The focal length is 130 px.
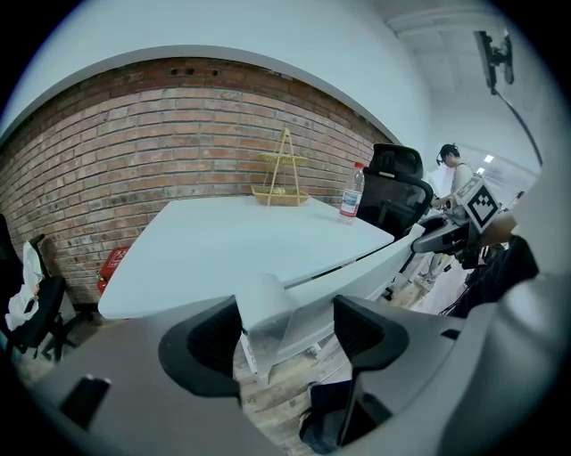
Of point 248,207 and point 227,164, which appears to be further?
point 227,164

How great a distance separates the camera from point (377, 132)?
0.963m

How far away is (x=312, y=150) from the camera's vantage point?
77.5cm

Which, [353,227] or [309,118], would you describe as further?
[309,118]

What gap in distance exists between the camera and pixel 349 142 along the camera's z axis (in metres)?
0.874

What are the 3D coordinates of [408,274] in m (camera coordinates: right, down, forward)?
(1.542, 0.574, 1.353)

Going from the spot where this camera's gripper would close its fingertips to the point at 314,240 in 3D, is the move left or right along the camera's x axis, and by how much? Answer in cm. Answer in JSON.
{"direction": "right", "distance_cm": 6.1}

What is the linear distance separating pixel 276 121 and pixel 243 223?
59.5cm

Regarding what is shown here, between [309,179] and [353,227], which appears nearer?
[353,227]

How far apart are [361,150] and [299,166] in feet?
2.132

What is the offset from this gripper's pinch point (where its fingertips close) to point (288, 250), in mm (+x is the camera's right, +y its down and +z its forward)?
(-7, -8, 187)

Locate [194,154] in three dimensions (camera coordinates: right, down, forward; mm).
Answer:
(-426, -348, 501)

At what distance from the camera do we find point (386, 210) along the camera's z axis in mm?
713

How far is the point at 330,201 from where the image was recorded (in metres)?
1.036

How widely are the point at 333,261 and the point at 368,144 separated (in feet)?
4.033

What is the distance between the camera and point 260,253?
27.6 centimetres

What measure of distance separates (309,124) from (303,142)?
0.406 ft

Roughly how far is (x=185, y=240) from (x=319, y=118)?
0.947 metres

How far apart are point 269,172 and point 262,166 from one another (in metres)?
0.050

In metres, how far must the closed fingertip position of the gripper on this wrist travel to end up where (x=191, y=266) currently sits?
0.208

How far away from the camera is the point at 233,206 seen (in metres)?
0.526

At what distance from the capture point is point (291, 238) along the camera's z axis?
0.348 metres

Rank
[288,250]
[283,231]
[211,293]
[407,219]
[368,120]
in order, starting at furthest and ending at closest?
[368,120] → [407,219] → [283,231] → [288,250] → [211,293]

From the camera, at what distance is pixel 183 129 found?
1.396 feet

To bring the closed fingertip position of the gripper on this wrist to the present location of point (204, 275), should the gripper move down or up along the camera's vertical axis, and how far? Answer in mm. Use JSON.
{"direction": "down", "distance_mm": 23}

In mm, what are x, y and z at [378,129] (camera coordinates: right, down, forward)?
(846, -943, 947)

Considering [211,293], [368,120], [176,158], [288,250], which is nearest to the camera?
[211,293]
